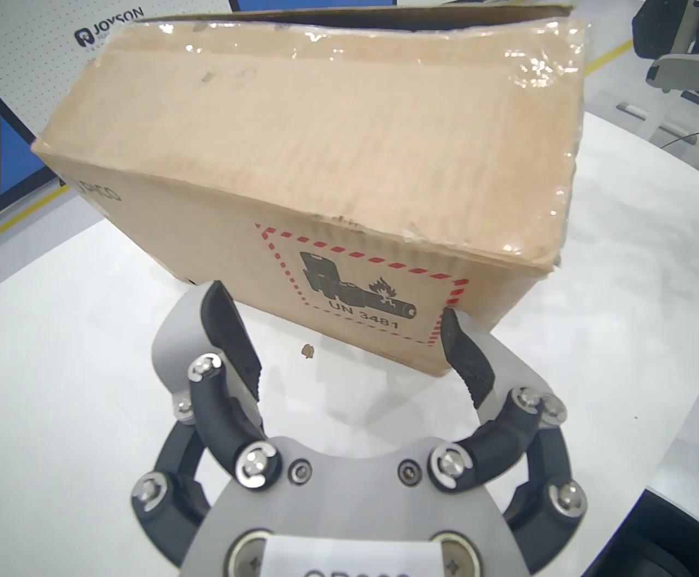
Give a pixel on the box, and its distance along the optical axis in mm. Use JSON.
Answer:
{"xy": [327, 136], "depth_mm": 104}

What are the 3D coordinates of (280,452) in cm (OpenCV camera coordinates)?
(-1.9, 4.0, 6.2)

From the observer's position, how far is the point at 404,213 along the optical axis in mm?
92

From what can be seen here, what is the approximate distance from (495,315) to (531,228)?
4.2 centimetres

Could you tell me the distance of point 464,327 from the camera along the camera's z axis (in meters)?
0.104

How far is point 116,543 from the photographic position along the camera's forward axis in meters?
0.175

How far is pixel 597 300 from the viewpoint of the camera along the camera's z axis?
0.240 metres

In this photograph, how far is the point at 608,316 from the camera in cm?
23.1

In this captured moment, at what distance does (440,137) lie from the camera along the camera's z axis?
0.317 feet

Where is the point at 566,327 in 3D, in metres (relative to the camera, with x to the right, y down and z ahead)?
(0.191, 0.035, 0.230)

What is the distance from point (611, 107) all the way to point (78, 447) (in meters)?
2.624

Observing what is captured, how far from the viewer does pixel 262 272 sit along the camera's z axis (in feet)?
0.549

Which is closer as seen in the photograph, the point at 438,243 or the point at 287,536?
the point at 287,536

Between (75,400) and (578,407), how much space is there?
1.481 ft

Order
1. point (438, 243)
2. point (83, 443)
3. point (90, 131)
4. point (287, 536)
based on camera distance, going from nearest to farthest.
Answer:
point (287, 536) → point (438, 243) → point (90, 131) → point (83, 443)

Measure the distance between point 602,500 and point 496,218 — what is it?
0.741 feet

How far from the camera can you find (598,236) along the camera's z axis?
0.911 feet

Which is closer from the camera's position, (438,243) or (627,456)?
(438,243)
